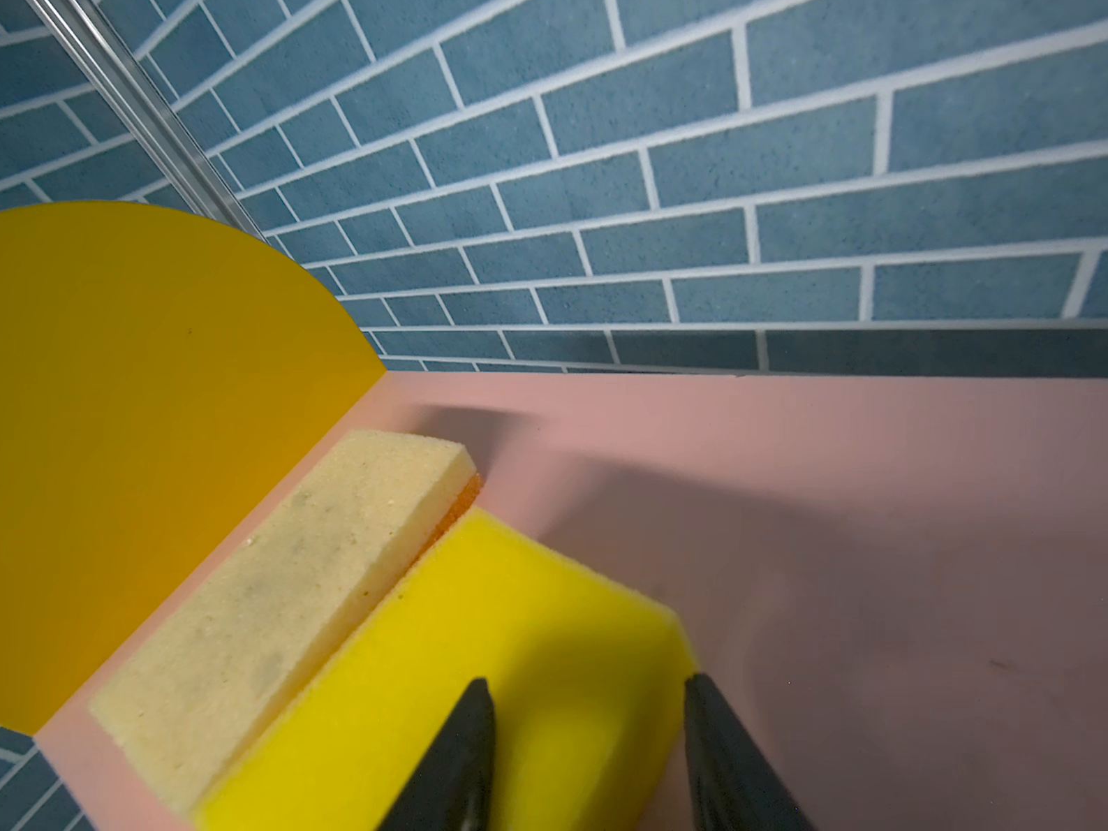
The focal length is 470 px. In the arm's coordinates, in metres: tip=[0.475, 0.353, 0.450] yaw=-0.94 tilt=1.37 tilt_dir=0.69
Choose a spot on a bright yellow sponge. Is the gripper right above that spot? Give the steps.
Bright yellow sponge: at (467, 617)
Going straight down, the gripper lands at: (579, 701)
Gap right in the picture: about -0.023 m
Gap up in the picture: about 0.016 m
Picture right, in the arm's axes = (cos(yaw), sin(yaw)) = (cos(-0.94), sin(-0.94)) = (0.590, -0.808)
Picture up, in the arm's axes = (-sin(yaw), cos(yaw)) = (0.808, 0.590)
Move = gap right * picture right + gap up * picture up = -0.023 * (0.590, -0.808) + 0.016 * (0.808, 0.590) = (-0.001, 0.028) m
Goal = tip + move = (0.475, 0.353) + (-0.001, 0.028) = (0.474, 0.381) m
Distance to move = sqrt((-0.001)^2 + 0.028^2) = 0.028 m
Lined up (within 0.02 m)? 0.028 >= 0.02, so no
